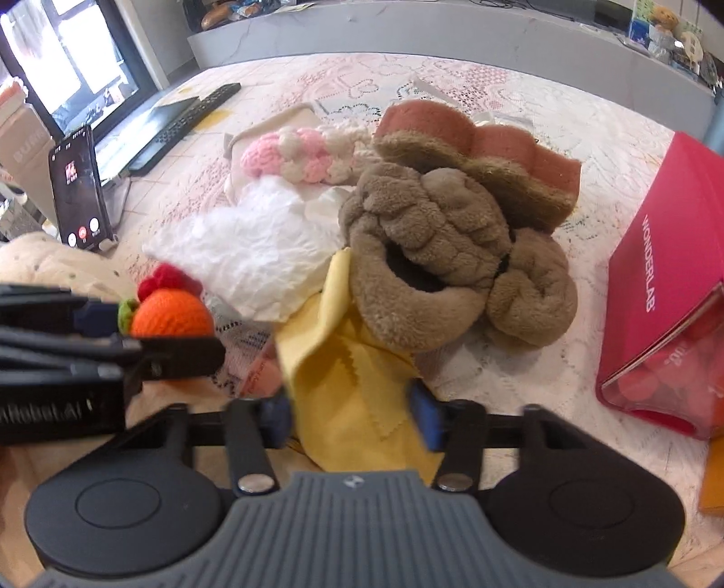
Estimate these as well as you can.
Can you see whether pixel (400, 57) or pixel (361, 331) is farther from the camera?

pixel (400, 57)

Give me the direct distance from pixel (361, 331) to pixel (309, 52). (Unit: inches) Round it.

78 inches

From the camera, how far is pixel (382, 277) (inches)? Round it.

5 inches

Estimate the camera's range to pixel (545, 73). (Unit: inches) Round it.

43 inches

